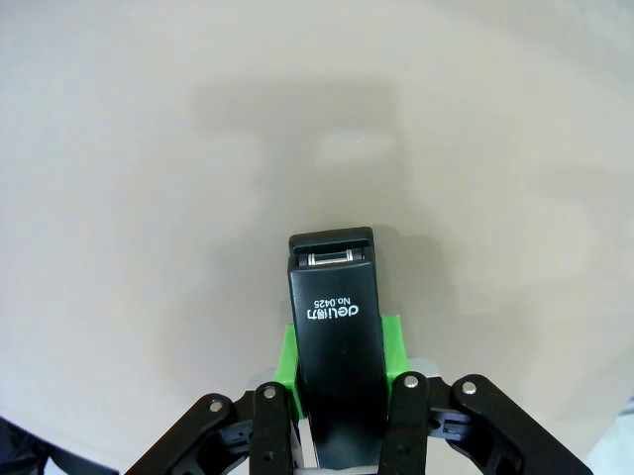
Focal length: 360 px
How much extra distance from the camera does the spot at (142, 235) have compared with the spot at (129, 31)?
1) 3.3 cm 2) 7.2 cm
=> 1
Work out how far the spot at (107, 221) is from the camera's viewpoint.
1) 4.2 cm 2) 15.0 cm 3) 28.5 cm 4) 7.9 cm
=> 2
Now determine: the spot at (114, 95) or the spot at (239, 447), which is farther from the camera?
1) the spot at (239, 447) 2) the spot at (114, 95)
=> 2
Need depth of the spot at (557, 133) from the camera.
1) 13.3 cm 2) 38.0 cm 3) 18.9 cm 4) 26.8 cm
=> 1
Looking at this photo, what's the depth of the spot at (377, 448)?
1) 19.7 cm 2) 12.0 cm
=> 2
